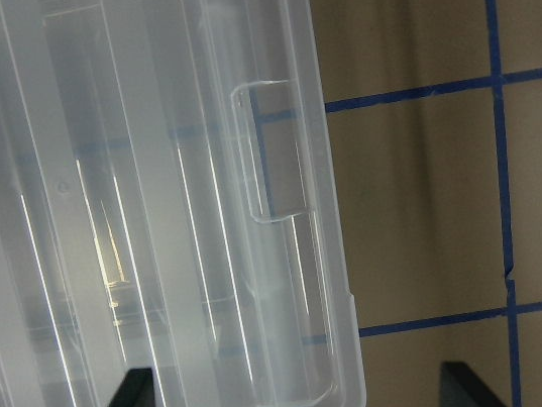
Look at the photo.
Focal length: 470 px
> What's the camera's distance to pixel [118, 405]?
12.0 centimetres.
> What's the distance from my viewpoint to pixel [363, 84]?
45.8 centimetres.
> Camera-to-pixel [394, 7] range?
44.6 centimetres.
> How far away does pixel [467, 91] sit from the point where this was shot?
46.1 centimetres.
